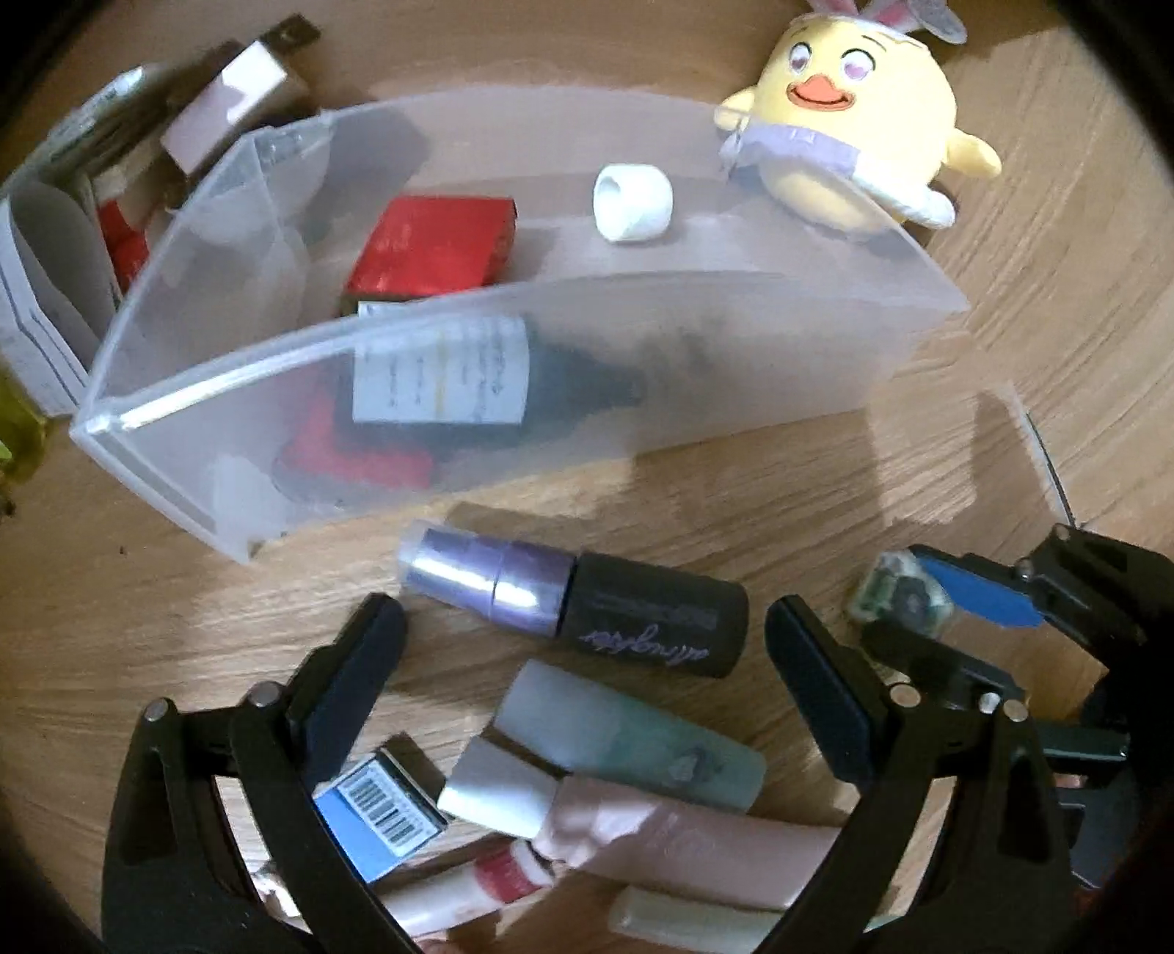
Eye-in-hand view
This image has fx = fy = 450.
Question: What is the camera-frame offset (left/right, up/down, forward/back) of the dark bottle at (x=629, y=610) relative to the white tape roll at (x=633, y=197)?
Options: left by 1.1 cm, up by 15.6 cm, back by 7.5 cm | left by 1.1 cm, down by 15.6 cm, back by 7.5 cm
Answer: left by 1.1 cm, down by 15.6 cm, back by 7.5 cm

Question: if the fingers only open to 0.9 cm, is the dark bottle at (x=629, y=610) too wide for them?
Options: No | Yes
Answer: Yes

